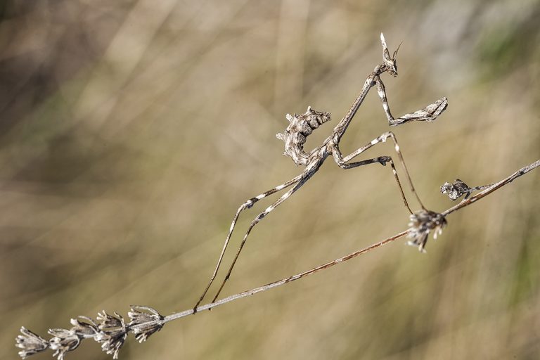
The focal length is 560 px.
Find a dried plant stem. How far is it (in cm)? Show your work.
Location: (285, 280)
Opposite edges: (164, 320), (409, 230)
Apparent span = √((409 − 164)² + (320 − 230)²) = 261 px
Real span ≈ 4.8 cm
Distance from the camera = focal length × real span ÷ apparent span = 560 × 4.8 ÷ 261 = 10.3 cm
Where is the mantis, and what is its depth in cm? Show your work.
Location: (330, 149)
Opposite edges: (193, 307), (444, 98)
Apparent span = √((444 − 193)² + (307 − 98)²) = 327 px
Real span ≈ 7.3 cm
Distance from the camera = focal length × real span ÷ apparent span = 560 × 7.3 ÷ 327 = 12.5 cm
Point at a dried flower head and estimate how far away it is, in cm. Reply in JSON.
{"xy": [425, 227], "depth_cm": 9.7}
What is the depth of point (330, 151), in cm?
12.6
